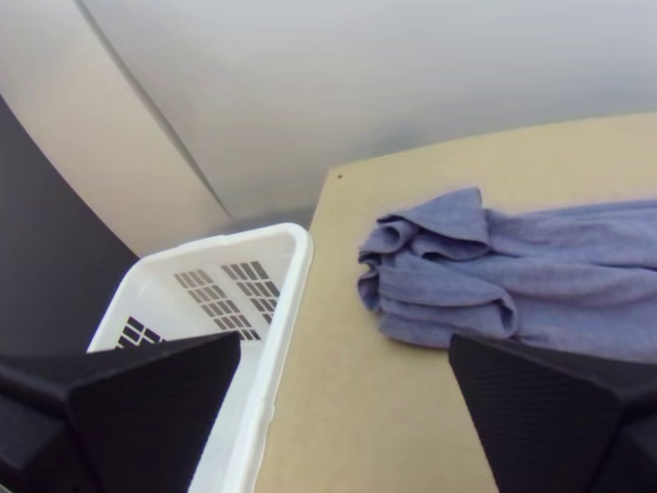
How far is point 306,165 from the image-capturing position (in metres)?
0.688

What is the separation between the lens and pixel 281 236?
444 millimetres

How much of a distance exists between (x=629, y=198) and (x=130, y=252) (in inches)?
53.99

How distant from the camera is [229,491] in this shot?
235 mm

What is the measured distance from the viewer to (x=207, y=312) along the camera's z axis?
0.631 meters

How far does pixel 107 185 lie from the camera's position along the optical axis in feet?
2.964

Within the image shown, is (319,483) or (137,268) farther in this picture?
(137,268)

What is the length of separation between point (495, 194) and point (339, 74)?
1.091 ft

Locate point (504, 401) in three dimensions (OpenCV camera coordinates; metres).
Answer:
(0.043, 0.038, 0.072)

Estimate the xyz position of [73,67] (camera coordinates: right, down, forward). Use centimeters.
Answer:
(-61.2, -42.8, 59.7)

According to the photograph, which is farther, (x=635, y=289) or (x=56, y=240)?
(x=56, y=240)

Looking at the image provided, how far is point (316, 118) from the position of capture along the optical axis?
1.975ft

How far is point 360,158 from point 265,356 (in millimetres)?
436

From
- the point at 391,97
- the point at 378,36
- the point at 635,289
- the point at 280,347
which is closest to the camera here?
the point at 635,289

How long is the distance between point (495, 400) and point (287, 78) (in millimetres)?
590

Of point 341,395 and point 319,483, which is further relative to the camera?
point 341,395

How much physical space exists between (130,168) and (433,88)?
765 mm

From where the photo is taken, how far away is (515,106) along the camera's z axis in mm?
483

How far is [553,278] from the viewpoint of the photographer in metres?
0.223

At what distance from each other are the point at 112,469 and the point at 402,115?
597mm

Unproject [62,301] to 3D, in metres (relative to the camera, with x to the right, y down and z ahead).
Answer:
(-0.874, 0.175, 0.906)

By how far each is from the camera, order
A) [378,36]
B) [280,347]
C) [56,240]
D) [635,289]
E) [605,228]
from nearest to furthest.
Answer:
1. [635,289]
2. [605,228]
3. [280,347]
4. [378,36]
5. [56,240]

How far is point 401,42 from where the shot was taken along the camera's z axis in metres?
0.465
